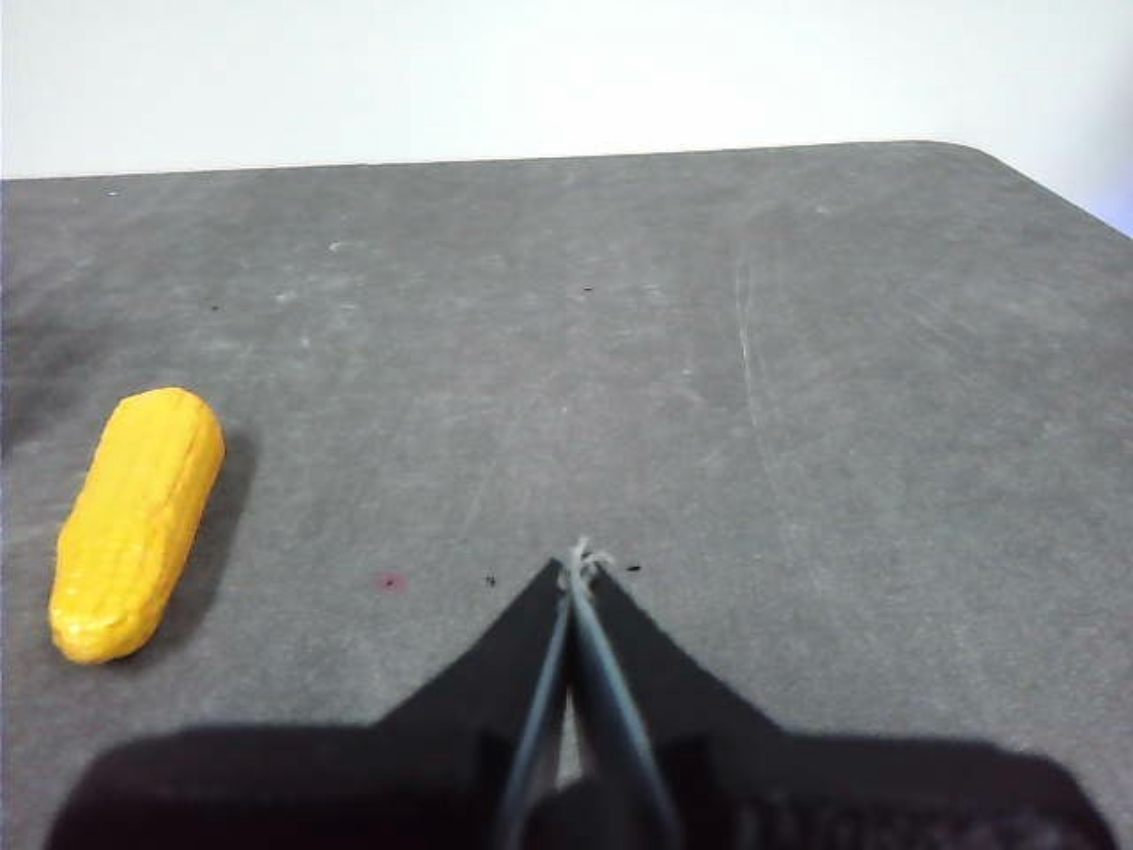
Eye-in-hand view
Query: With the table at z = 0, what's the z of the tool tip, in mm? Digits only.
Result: 115
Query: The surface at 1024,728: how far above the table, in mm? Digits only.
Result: 0
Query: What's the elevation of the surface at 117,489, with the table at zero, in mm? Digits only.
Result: 33
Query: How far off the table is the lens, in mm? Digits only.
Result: 209
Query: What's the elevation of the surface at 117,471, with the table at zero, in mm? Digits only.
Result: 34
